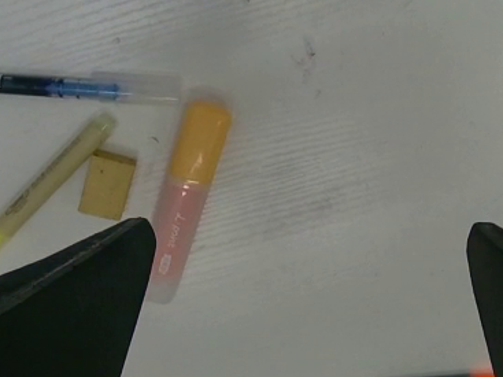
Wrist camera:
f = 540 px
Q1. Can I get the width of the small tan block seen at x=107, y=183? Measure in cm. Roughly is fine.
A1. 2 cm

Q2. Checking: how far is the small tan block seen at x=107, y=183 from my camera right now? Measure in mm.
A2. Close to 277 mm.

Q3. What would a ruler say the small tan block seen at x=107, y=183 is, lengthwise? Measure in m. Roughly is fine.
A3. Around 0.03 m, longest side.

